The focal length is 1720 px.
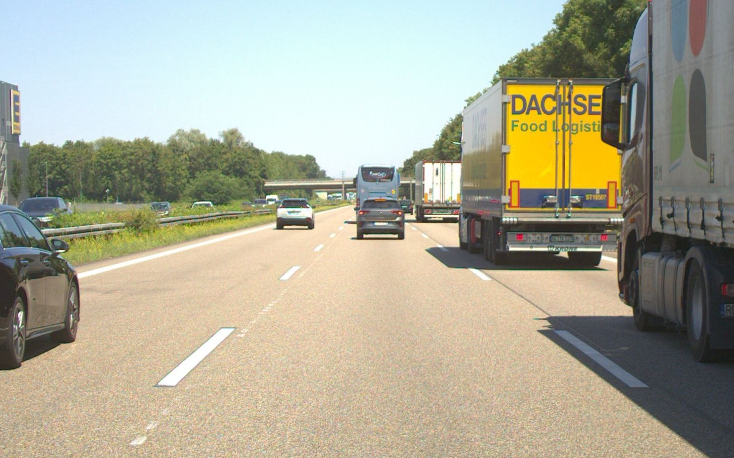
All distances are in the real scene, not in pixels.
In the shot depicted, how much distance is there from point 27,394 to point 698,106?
693 centimetres

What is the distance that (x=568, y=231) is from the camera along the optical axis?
3979 centimetres

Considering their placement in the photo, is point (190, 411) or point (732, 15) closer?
point (190, 411)

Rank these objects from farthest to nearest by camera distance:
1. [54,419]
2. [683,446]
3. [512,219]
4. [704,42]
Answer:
[512,219], [704,42], [54,419], [683,446]

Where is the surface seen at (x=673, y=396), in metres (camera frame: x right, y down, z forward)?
(2.36, 1.28, 13.24)

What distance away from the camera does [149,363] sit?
1558 centimetres

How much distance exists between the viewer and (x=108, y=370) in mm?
15018

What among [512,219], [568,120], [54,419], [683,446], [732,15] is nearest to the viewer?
[683,446]

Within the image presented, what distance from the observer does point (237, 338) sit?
1848 centimetres

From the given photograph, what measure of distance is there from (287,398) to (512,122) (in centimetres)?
2461

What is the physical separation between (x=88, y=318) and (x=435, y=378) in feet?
25.6

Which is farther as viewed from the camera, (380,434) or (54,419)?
(54,419)

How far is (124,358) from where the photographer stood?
52.9 ft

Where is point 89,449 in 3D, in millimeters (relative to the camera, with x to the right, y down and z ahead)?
(-1654, 1308, 10319)

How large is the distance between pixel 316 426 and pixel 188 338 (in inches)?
286

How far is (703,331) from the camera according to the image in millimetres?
16243

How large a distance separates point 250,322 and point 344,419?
8584 millimetres

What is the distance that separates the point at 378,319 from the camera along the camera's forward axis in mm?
21184

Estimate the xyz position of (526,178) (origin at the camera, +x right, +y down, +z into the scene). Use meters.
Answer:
(3.16, -0.99, 34.20)

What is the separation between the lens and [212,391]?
13.5 m

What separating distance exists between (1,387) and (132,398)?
123cm

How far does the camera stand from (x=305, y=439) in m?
10.9

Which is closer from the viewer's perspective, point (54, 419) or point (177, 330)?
point (54, 419)
